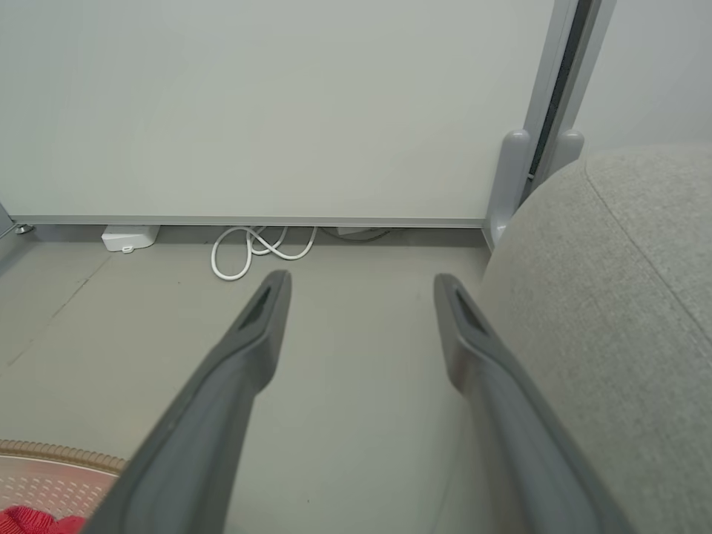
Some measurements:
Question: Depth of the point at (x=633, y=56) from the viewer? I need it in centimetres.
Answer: roughly 45.7 cm

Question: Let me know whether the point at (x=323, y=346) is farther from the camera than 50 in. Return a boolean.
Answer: false

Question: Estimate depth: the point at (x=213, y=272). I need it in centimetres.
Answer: roughly 68.3 cm

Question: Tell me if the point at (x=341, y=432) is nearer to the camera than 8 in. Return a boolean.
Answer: false

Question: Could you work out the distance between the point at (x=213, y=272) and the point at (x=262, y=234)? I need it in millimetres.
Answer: roughly 129 mm

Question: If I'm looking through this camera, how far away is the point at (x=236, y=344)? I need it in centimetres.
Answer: roughly 8.1 cm

